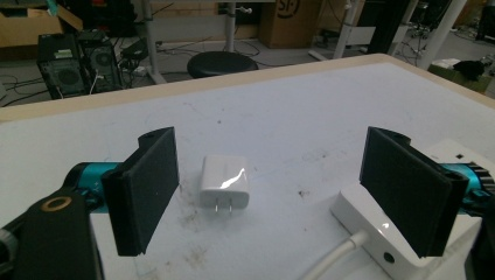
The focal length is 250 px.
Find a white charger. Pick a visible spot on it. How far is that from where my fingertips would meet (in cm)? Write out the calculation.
Where the fingertips would meet: at (270, 154), depth ≈ 11.2 cm
White charger: at (224, 191), depth ≈ 22.9 cm
Forward = object depth − fingertip depth = 22.9 − 11.2 = 11.7 cm
Right of the fingertips ≈ -3.0 cm
Down from the fingertips ≈ 4.1 cm
Distance = √(forward² + right² + down²) = √(11.7² + (-3.0)² + 4.1²) = 12.8 cm
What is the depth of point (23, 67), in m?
1.846
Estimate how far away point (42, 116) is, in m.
0.334
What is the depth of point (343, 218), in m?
0.239
